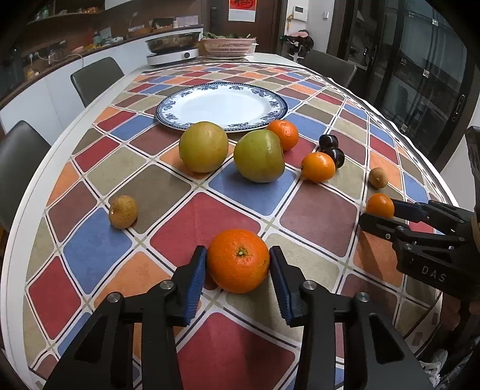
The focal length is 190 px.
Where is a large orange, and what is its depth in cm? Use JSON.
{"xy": [237, 255], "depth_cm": 10.1}
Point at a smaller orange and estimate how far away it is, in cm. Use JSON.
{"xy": [284, 129], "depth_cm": 18.7}
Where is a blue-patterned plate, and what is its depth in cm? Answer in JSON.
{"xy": [237, 107], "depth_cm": 27.6}
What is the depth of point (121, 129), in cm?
24.4
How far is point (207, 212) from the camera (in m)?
0.155
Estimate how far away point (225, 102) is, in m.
0.290
